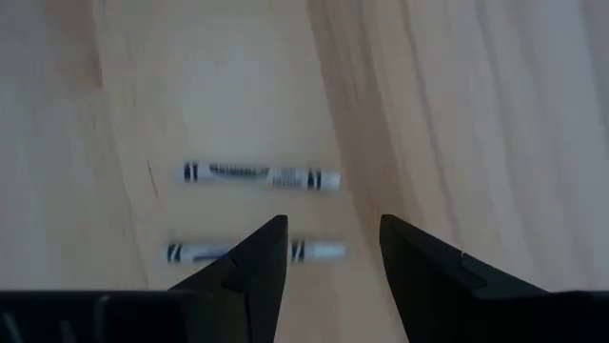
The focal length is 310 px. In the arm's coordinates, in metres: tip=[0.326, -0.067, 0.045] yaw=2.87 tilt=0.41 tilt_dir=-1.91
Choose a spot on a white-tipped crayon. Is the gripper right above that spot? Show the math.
White-tipped crayon: pixel (284, 177)
Where the gripper would land: (326, 214)
Error right in the image ≈ -0.022 m
Error up in the image ≈ 0.018 m
Image right, in the arm's axes = (cos(yaw), sin(yaw)) = (cos(2.87), sin(2.87)) = (-0.963, 0.268)
Image up, in the arm's axes = (-sin(yaw), cos(yaw)) = (-0.268, -0.963)
Move = error right × image right + error up × image up = -0.022 × (-0.963, 0.268) + 0.018 × (-0.268, -0.963) = (0.016, -0.023) m
New position = tip + move = (0.326, -0.067) + (0.016, -0.023) = (0.342, -0.090) m
Distance to move = √(0.016² + (-0.023)²) = 0.028 m
Lined up (within 0.02 m)? 0.028 ≥ 0.02, so no
